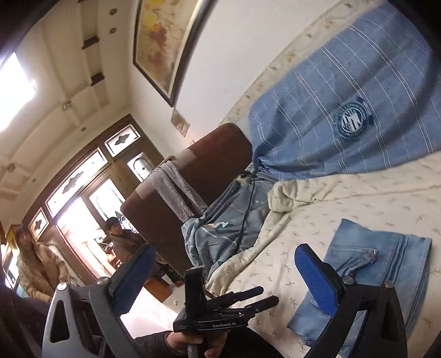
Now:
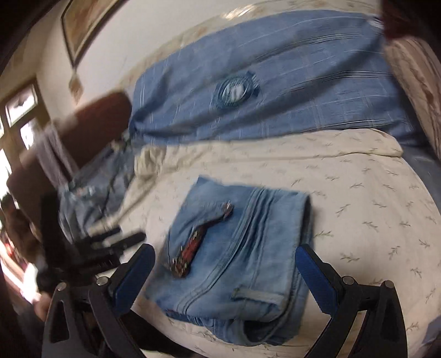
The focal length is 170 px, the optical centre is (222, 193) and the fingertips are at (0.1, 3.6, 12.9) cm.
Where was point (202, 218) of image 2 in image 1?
[353, 263]
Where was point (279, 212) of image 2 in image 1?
[410, 258]
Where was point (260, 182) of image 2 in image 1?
[392, 221]
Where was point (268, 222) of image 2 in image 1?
[401, 266]
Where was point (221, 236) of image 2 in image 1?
[367, 280]
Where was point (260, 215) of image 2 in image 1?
[397, 261]
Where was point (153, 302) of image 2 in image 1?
[295, 332]
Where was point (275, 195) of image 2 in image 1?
[408, 242]
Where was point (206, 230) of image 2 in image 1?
[356, 274]
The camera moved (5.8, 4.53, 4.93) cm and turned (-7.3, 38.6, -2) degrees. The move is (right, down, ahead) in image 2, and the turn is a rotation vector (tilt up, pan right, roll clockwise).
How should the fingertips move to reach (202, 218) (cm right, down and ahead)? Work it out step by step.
Match in image 1: (353, 263)
Lens distortion: too large to triangulate
Depth by eye ≈ 21.7 cm
Right of the camera = (x - centre x) * depth / focal length = (202 - 222) * 21.7 / 170 = -2.6 cm
Down from the camera = (y - centre y) * depth / focal length = (218 - 193) * 21.7 / 170 = 3.2 cm
Offset = (right, down, depth) - fingertips = (-2.6, 3.2, 21.7) - (0.1, 3.6, 12.9) = (-2.7, -0.4, 8.8) cm
If I closed now, would that point be between the fingertips? no
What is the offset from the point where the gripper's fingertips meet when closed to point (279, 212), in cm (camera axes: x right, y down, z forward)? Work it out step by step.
Match in image 1: (410, 258)
Lens distortion: too large to triangulate
Depth by eye ≈ 18.3 cm
Right of the camera ≈ 6.4 cm
Down from the camera ≈ 2.2 cm
Offset = (right, down, depth) - fingertips = (6.4, 2.2, 18.3) - (0.1, 3.6, 12.9) = (6.3, -1.4, 5.4) cm
If I closed now, would that point be between the fingertips? no
